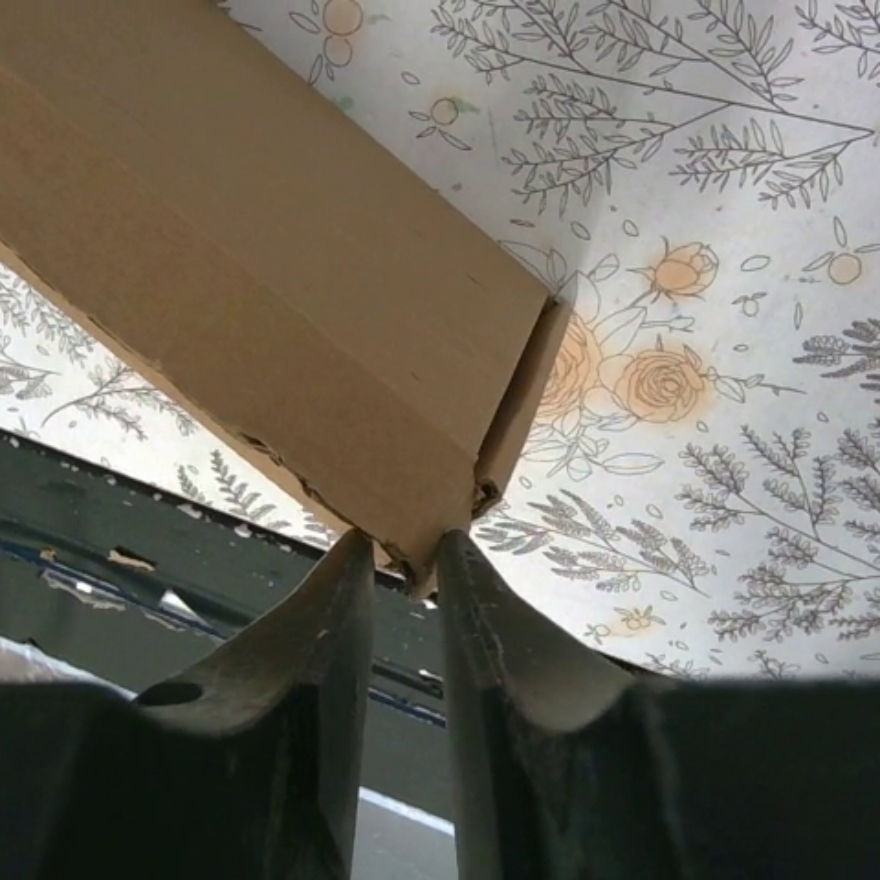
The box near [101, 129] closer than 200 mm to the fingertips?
Yes
